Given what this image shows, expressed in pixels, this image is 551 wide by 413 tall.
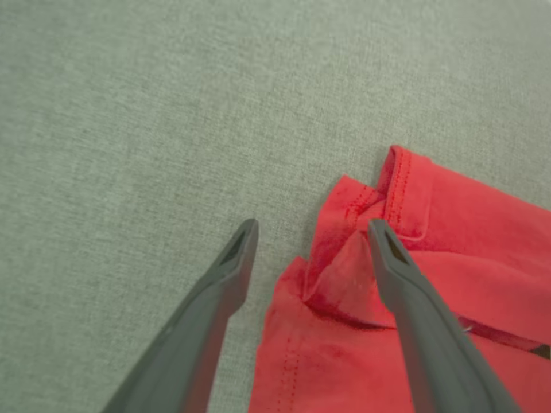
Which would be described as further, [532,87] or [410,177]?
[532,87]

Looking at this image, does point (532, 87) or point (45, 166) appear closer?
point (45, 166)

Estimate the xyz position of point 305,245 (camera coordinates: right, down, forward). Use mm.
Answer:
(14, 18, 128)

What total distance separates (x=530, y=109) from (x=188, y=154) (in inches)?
8.75

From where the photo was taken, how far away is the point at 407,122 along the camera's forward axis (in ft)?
0.479

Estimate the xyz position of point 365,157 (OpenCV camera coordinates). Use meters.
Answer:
(0.047, -0.025, 0.138)

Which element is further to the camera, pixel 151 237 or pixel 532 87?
pixel 532 87

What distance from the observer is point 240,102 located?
0.443ft

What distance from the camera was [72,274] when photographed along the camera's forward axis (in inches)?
4.64

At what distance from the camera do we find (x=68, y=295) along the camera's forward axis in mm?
117

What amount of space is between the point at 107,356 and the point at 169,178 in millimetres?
74

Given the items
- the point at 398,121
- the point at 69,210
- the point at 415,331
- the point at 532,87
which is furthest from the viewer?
the point at 532,87

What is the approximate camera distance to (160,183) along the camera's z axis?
0.125 meters

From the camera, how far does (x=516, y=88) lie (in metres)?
0.169

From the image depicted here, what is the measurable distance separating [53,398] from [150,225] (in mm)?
73

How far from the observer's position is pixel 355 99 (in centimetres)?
14.4

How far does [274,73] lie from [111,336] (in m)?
0.137

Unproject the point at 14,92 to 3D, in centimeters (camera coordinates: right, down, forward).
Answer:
(-11.1, -4.9, 12.5)

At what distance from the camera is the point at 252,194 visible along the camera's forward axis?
128 mm

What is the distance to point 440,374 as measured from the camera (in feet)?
0.173

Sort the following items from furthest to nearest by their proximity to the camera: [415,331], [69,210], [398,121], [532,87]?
[532,87]
[398,121]
[69,210]
[415,331]

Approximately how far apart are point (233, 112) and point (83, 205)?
7.4 cm

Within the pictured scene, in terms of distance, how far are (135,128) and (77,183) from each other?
32 millimetres
